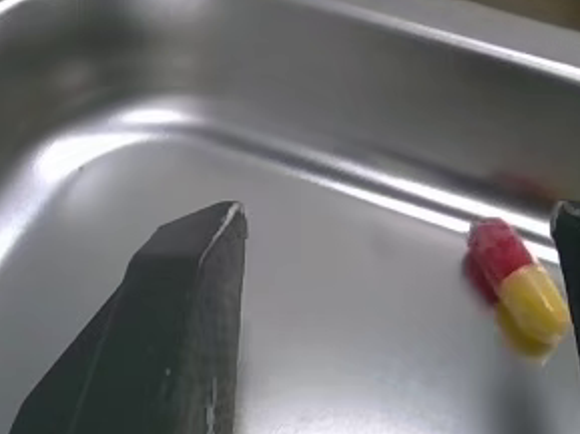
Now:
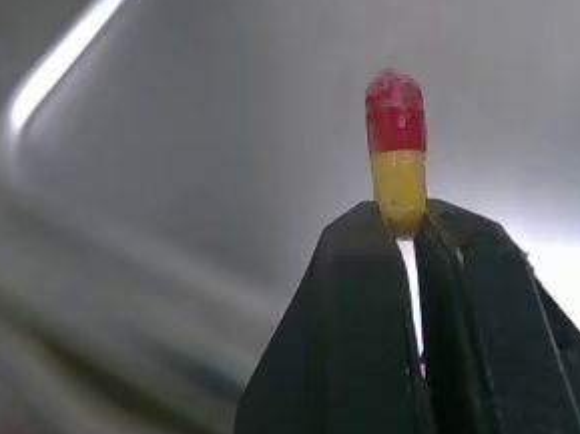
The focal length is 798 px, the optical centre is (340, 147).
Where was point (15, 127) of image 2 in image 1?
out of view
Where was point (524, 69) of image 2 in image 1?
out of view
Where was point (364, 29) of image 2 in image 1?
out of view
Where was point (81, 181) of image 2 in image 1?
out of view
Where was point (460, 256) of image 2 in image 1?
on the gripper
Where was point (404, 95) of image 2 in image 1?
moved
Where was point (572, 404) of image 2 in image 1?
on the gripper
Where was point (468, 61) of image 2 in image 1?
out of view
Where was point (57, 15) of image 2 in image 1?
out of view
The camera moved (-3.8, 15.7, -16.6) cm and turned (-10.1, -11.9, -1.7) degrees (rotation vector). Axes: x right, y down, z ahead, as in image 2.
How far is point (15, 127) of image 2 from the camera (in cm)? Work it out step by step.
Same point in image 1: out of view, so can't triangulate
Depth ≈ 20.6 cm
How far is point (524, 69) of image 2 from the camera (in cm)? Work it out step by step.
Same point in image 1: out of view, so can't triangulate
Depth ≈ 20.6 cm
